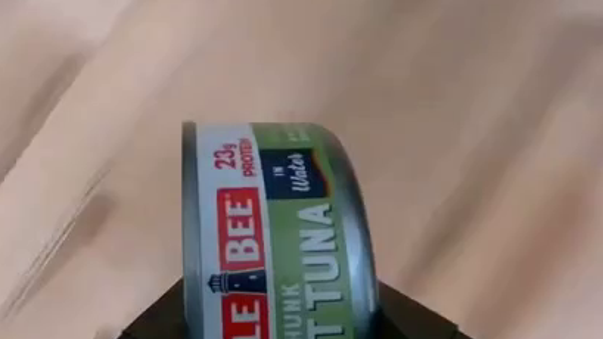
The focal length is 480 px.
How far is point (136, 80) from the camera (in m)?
0.257
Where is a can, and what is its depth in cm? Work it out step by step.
Pixel: (279, 274)
Edge pixels: (185, 299), (376, 299)
Size in pixels = 376 - 185 = 191 px
Physical size ~ 3.3 cm
Depth = focal length * physical size / size in pixels = 480 * 3.3 / 191 = 8.3 cm
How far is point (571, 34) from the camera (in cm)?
28.7
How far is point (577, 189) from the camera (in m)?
0.295
